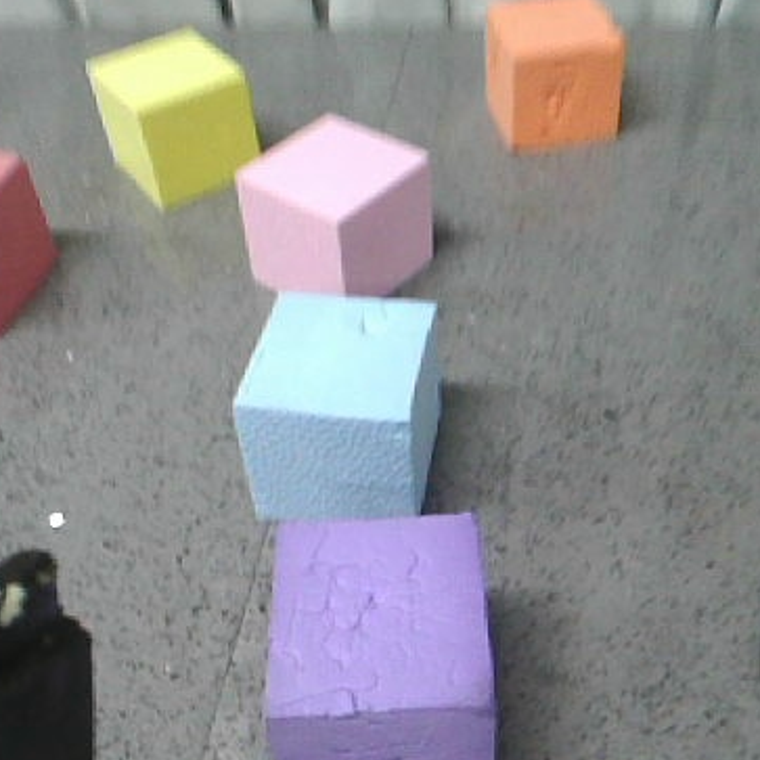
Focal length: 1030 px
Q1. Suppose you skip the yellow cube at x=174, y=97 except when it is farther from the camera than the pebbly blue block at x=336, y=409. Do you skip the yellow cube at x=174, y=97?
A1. no

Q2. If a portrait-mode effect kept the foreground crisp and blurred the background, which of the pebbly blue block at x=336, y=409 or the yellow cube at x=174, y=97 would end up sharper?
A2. the pebbly blue block

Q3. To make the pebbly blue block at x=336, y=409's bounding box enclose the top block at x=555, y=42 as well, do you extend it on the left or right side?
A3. right

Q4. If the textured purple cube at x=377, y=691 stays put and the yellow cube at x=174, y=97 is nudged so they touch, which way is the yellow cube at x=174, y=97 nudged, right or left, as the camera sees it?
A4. right

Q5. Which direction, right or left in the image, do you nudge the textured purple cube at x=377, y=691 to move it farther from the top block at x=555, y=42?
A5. left

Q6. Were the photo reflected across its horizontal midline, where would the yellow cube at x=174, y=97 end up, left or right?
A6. left

